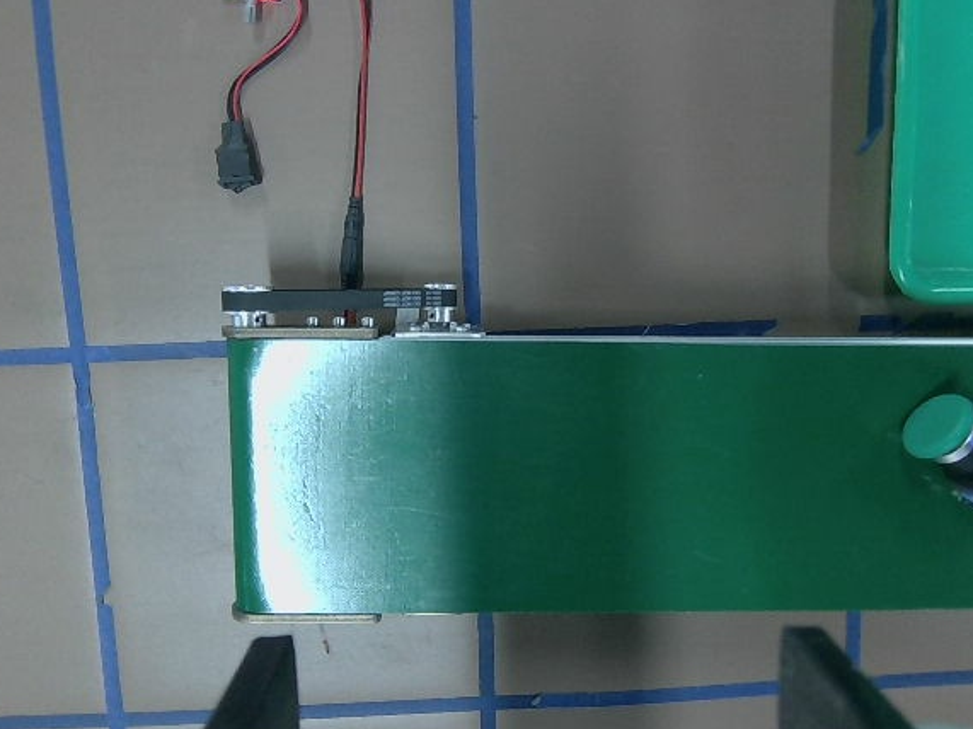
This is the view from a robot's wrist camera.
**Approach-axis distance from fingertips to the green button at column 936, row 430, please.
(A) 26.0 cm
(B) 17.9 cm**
(A) 26.0 cm

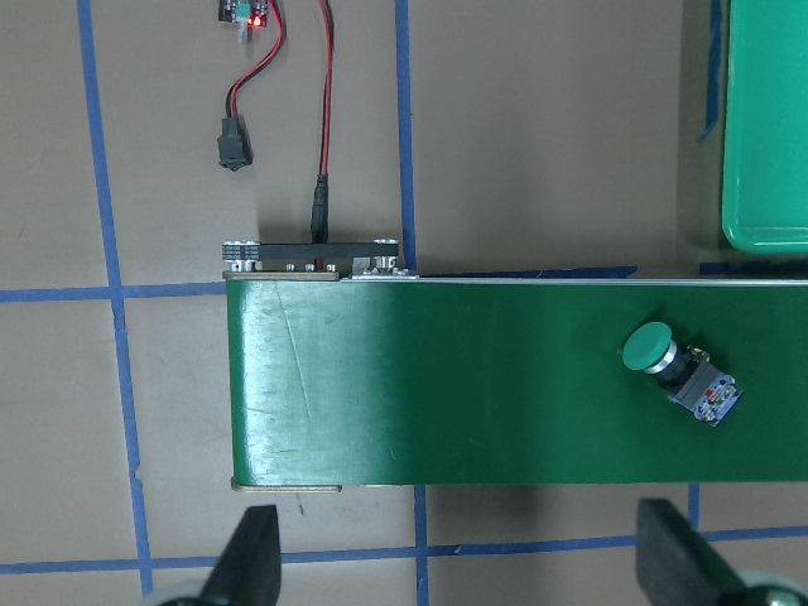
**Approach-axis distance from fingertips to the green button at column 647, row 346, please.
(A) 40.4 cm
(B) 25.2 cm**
(B) 25.2 cm

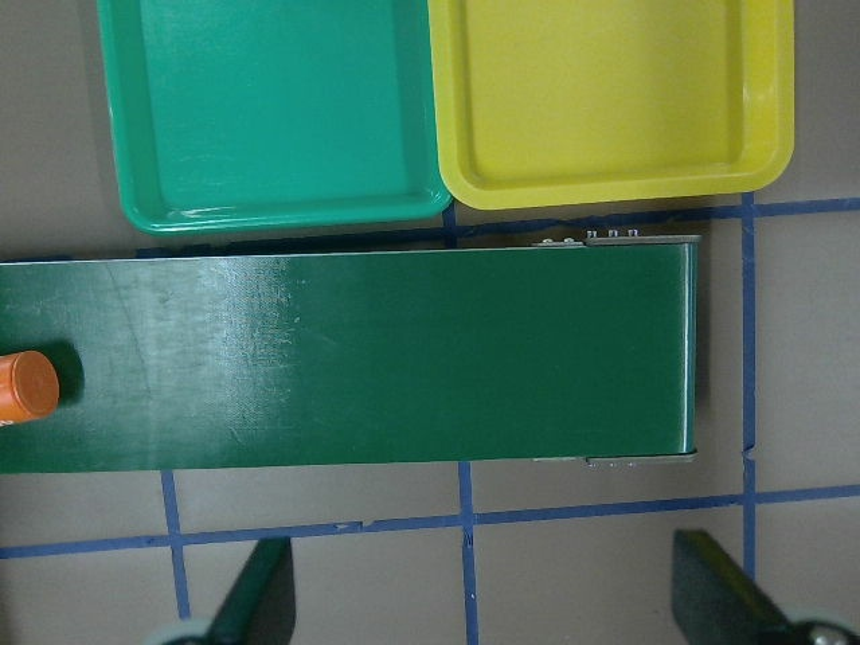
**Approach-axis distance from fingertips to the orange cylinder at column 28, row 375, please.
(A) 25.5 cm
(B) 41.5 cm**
(A) 25.5 cm

